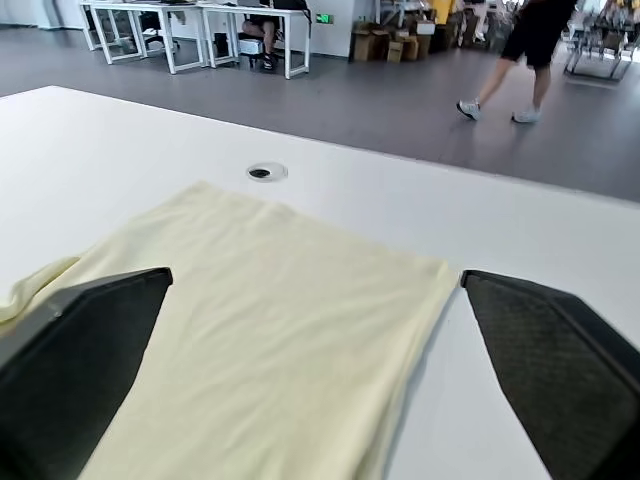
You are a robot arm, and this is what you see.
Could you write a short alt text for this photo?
A robot gripper's view of pale yellow fabric spread on a white table, with an office and a person walking in the background.

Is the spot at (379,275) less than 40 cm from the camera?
yes

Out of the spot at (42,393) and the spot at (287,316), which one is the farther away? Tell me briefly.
My answer is the spot at (287,316).

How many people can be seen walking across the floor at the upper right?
One person is walking there.

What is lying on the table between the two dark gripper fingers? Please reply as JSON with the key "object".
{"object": "pale yellow cloth"}

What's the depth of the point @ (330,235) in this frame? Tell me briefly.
31.8 cm, roughly.

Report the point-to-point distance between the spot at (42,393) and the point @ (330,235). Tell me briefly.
~27.7 cm

